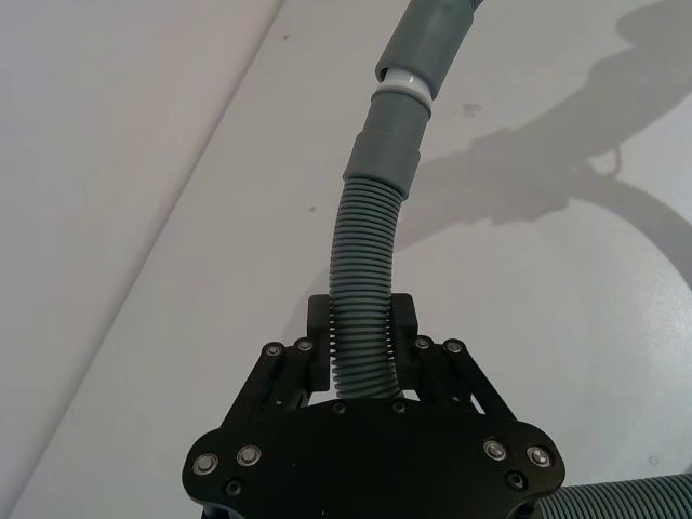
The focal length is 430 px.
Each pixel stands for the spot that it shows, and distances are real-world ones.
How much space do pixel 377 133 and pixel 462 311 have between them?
0.599ft

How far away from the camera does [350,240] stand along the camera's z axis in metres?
0.16

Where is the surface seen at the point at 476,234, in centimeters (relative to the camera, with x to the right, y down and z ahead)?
(10.0, -2.1, 32.4)

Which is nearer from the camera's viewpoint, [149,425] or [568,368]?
[568,368]

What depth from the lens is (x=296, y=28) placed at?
506mm

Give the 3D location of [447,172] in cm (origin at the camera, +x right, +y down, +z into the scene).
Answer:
(8.5, -7.4, 35.5)

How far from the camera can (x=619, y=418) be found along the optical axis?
0.25 metres

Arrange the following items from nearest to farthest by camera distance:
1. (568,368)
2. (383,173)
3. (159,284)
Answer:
(383,173) < (568,368) < (159,284)

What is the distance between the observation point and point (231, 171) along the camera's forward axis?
16.85 inches

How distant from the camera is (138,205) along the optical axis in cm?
39.7

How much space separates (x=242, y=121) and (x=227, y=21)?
113 mm

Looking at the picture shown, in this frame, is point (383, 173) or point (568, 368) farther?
point (568, 368)

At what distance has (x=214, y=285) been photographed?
375mm

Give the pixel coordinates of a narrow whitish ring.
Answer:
(406,80)

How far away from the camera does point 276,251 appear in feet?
1.23

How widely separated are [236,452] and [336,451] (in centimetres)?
2.4

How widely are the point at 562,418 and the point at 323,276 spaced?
0.652ft

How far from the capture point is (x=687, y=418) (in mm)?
240
